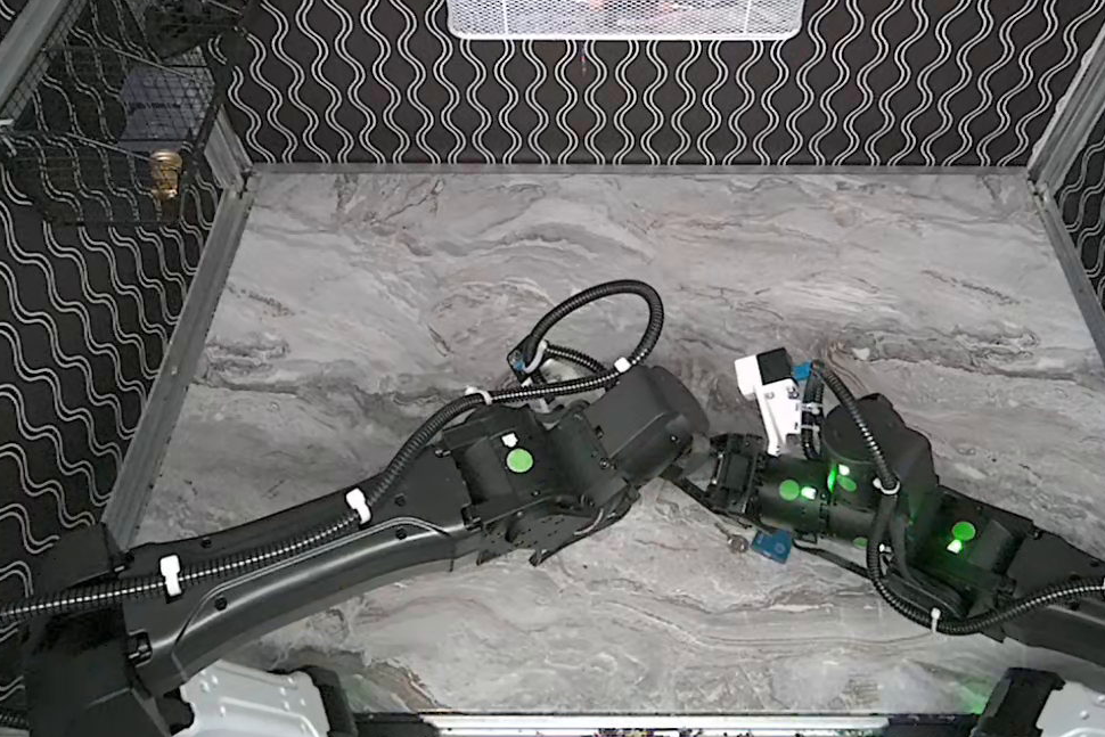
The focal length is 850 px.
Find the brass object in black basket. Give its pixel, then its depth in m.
(165, 161), 0.828 m
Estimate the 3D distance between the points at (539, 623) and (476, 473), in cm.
42.1
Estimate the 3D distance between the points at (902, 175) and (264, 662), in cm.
100.7
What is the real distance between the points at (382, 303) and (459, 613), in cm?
40.1
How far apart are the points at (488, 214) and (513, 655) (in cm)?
57.2
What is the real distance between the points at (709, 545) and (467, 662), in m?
0.267
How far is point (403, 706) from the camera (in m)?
0.794
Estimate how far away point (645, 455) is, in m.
0.543
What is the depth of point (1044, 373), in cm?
101.6
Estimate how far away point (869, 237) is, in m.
1.153
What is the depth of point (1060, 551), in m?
0.558
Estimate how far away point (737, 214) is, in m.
1.177
